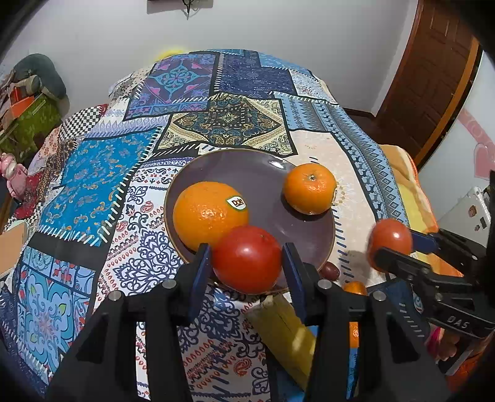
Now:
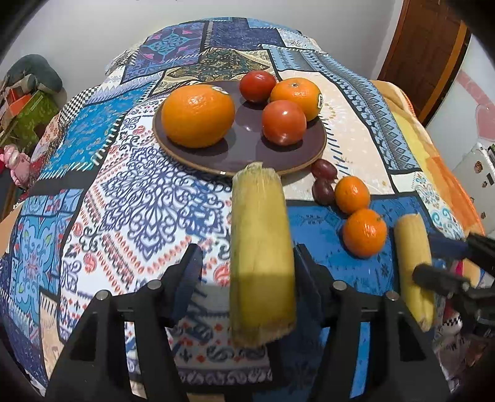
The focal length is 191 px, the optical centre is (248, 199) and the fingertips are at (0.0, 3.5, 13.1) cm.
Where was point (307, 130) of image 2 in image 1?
[319, 223]
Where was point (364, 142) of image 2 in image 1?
[368, 230]
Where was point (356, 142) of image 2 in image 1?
[361, 231]
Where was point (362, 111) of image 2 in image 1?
[370, 191]
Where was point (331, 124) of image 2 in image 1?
[339, 211]
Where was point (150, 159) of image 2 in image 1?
[163, 250]
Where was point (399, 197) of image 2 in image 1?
[390, 283]
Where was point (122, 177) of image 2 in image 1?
[135, 266]
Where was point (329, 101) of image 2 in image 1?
[339, 178]
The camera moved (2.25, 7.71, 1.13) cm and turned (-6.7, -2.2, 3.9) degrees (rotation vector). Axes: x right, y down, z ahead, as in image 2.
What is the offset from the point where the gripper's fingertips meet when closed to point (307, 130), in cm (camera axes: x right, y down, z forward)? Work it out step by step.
Match in image 1: (319, 223)
Lens distortion: too large to triangulate
Depth ≈ 20.4 cm
Right of the camera ≈ 6.9 cm
Down from the camera ≈ -8.0 cm
Offset = (right, down, depth) − fingertips = (6.9, -8.0, 20.4) − (0.0, 3.5, 13.1) = (6.9, -11.5, 7.3) cm
Would the fingertips close on that exact spot? no
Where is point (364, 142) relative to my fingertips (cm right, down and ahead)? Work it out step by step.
Match in image 1: (368, 230)
Lens distortion: too large to triangulate
Depth ≈ 20.1 cm
Right of the camera ≈ 14.7 cm
Down from the camera ≈ -7.3 cm
Offset = (right, down, depth) − fingertips = (14.7, -7.3, 20.1) − (0.0, 3.5, 13.1) = (14.7, -10.8, 7.0) cm
Would the fingertips close on that exact spot? no
